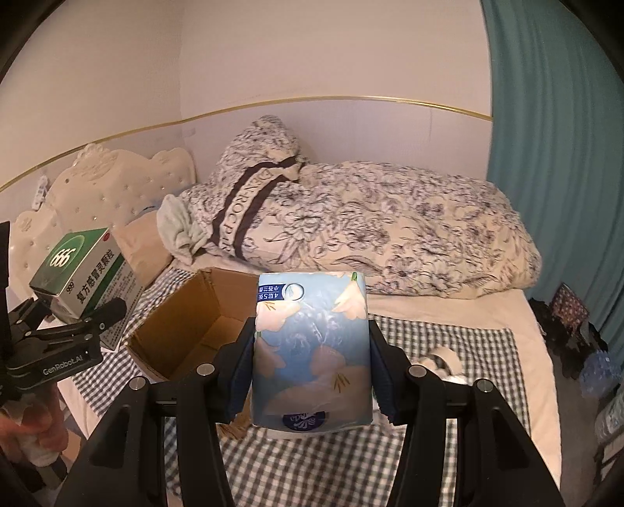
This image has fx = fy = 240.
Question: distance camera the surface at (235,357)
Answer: around 80 millimeters

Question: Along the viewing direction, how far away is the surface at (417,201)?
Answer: around 734 millimeters

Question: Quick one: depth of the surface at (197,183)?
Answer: around 1696 millimeters

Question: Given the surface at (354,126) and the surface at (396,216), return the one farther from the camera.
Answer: the surface at (354,126)

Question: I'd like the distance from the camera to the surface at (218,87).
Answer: around 1222 millimeters

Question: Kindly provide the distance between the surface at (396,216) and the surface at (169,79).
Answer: around 1901 millimeters

